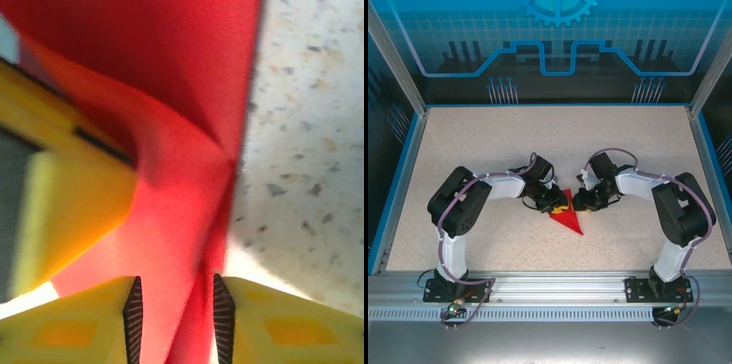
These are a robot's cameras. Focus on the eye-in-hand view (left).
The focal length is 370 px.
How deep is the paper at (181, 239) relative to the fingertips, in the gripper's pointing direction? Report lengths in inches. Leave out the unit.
0.8
